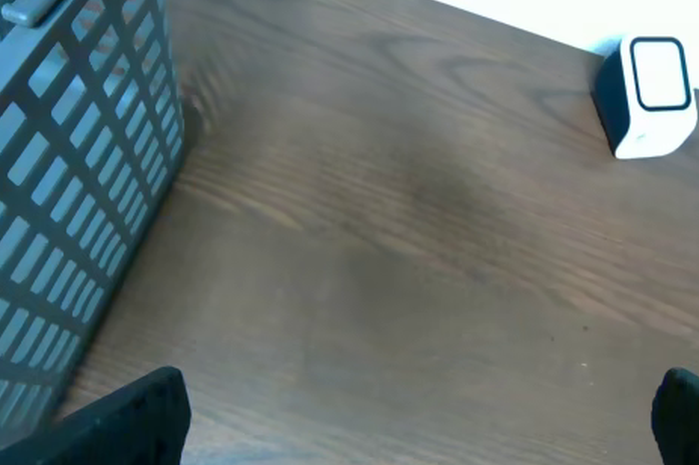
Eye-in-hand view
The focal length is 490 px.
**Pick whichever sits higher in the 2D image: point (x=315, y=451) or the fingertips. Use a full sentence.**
The fingertips are higher in the 2D image.

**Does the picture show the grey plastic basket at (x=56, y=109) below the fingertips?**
No.

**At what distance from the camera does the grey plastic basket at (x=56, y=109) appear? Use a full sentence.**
The distance between the lens and the grey plastic basket at (x=56, y=109) is 23.6cm.

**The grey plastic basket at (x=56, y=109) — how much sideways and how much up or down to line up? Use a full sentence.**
You point straight at the grey plastic basket at (x=56, y=109) after moving 17.5cm to the left and 1.7cm up.

